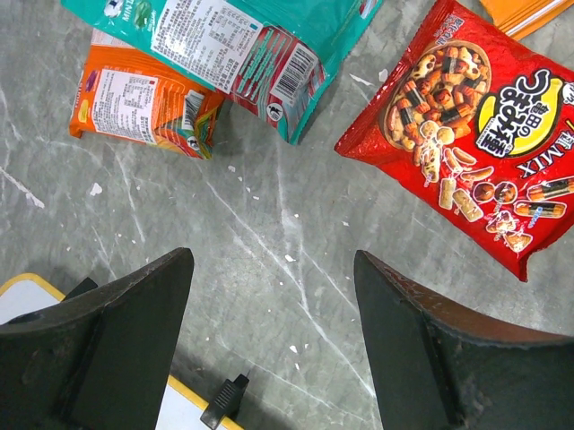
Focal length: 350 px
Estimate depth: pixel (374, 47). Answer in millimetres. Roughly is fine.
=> Approx. 242 millimeters
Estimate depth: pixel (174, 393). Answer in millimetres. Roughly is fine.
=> Approx. 255 millimeters
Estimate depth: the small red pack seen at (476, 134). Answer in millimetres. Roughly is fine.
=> Approx. 195 millimeters
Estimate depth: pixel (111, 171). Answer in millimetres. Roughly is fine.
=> Approx. 309 millimeters
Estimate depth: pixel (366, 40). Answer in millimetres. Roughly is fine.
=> Approx. 244 millimeters
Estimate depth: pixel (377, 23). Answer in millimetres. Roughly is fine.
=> Approx. 242 millimeters
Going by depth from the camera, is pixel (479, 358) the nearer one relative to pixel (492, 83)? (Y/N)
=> Y
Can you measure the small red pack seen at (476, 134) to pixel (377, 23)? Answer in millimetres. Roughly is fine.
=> Approx. 109 millimeters
